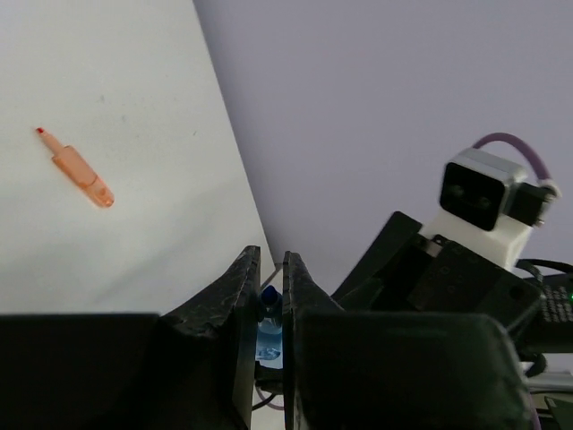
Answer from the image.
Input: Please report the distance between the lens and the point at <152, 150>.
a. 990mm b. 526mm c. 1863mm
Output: b.
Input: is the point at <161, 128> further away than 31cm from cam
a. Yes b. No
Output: a.
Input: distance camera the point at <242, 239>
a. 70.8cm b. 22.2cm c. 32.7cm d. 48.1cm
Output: a.
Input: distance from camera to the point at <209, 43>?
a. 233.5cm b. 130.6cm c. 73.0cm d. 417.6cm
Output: c.
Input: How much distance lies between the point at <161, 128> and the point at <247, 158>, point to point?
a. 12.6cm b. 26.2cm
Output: b.
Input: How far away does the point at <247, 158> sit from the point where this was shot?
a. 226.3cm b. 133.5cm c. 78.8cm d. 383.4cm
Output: c.
